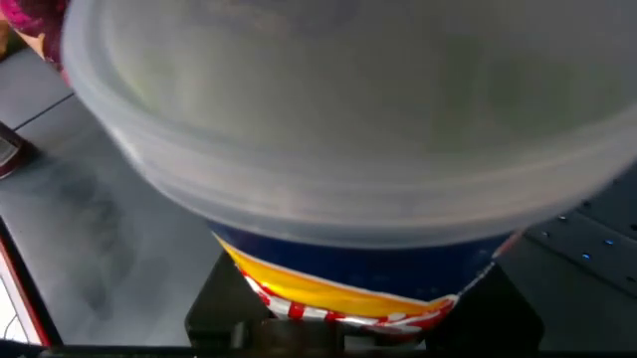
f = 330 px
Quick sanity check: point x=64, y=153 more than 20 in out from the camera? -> no
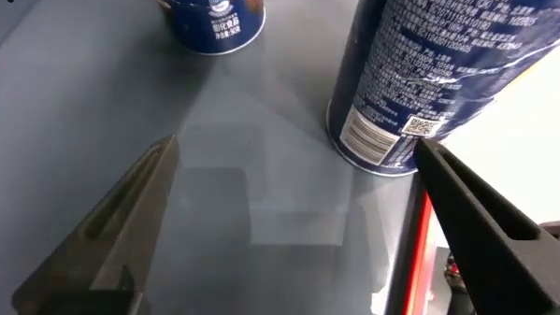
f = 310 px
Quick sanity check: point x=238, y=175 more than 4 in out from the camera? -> yes
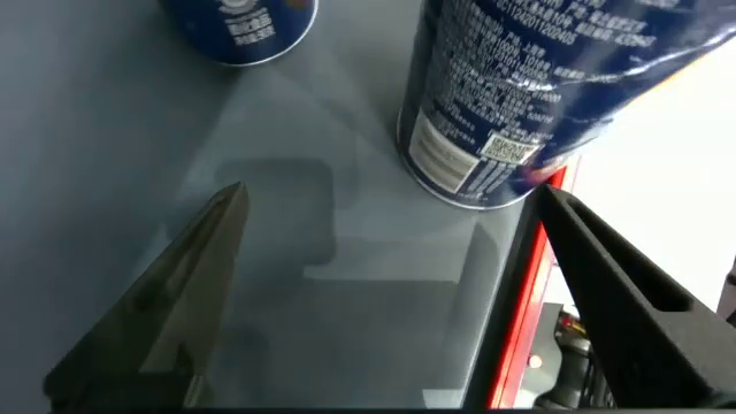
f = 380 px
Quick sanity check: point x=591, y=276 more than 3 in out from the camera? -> yes
